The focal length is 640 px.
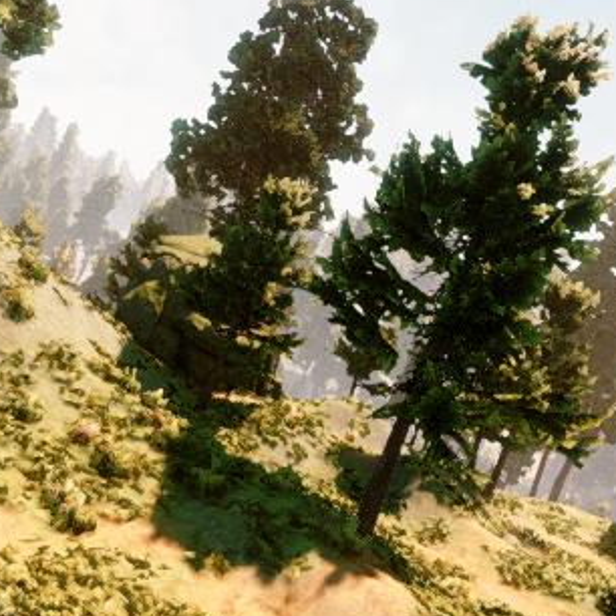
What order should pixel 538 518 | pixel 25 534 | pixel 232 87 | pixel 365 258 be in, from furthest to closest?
pixel 232 87
pixel 538 518
pixel 365 258
pixel 25 534

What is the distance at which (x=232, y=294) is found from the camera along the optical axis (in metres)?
16.1

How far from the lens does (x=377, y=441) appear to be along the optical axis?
24107mm

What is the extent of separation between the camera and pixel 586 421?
1243cm

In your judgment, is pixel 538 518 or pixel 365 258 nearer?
pixel 365 258

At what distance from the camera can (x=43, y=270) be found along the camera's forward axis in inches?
510

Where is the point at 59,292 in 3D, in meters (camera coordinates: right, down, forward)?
(-5.46, -0.32, 13.98)

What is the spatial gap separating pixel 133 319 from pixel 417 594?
38.8ft

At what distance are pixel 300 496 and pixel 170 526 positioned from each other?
7.75 ft

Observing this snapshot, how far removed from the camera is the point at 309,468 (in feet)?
53.5

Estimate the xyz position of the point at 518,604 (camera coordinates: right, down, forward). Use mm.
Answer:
(4283, 6087, 13153)

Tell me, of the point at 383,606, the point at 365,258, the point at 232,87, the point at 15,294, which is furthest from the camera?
the point at 232,87

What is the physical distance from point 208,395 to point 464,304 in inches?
318

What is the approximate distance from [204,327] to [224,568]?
10.1 metres

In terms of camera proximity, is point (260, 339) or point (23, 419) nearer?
point (23, 419)

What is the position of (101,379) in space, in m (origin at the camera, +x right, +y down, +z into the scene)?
(-3.81, 1.33, 11.74)

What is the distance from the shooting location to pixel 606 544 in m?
32.3

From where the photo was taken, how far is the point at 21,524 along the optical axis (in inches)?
307

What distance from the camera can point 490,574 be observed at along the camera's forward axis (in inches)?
561

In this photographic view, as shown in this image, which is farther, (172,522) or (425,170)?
(425,170)

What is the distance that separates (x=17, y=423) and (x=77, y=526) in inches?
87.6

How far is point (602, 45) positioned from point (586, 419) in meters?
7.41

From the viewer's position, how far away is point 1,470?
856 cm
